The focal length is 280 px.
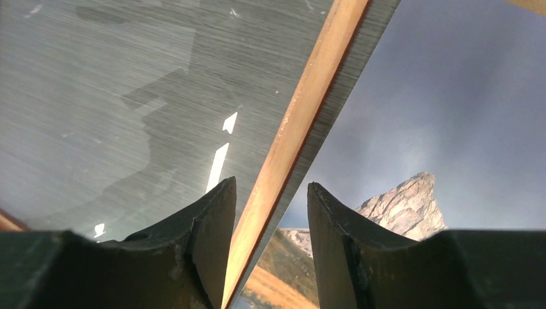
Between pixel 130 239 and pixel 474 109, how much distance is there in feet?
0.603

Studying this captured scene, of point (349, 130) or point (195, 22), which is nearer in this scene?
point (349, 130)

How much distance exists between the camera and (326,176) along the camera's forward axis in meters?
0.191

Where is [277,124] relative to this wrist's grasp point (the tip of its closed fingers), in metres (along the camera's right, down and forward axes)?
(0.005, -0.039, 0.048)

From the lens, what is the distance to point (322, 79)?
0.177 m

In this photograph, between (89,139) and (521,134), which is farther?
(89,139)

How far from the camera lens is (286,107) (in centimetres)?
19.3

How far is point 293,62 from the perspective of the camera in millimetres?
187

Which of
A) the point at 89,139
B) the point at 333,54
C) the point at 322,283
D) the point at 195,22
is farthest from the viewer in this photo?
the point at 89,139

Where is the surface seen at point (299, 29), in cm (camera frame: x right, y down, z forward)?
(1.6, -8.3, 18.2)

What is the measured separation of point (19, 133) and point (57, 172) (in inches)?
2.28

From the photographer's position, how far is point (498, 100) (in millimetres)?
156

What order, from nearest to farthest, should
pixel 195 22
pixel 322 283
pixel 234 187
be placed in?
pixel 322 283, pixel 234 187, pixel 195 22

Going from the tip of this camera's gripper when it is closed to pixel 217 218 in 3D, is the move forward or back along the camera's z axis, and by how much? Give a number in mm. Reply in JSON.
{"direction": "back", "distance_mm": 47}

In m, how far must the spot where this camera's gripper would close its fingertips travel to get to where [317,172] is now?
0.054

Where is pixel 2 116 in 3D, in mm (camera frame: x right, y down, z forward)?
(-276, -40, 280)

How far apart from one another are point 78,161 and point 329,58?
9.65 inches

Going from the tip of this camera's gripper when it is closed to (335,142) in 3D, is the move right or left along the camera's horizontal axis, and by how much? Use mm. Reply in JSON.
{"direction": "right", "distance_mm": 44}

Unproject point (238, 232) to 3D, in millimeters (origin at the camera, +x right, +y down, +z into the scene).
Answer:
(-27, 57, 207)

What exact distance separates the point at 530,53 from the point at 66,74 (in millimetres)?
338

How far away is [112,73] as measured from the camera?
23.1 cm

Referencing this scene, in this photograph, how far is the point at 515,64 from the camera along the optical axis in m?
0.151

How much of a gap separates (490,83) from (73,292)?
19.9 centimetres

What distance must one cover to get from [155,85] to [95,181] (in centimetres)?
11.4

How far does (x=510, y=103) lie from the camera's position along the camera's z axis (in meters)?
0.155

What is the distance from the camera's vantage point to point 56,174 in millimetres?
272
